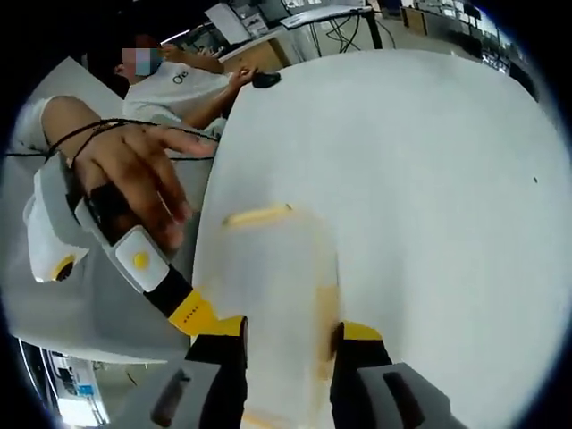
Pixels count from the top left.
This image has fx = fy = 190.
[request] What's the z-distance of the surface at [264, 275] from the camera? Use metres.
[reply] 0.211 metres or so.
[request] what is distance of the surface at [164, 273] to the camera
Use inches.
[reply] It's about 3.3 inches away.
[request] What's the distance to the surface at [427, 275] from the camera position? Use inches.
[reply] The depth is 5.6 inches.
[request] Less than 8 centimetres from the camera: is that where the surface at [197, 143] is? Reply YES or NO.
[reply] NO
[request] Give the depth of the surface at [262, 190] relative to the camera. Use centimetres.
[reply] Approximately 25.7 centimetres.
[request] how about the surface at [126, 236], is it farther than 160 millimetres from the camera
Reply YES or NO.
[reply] NO
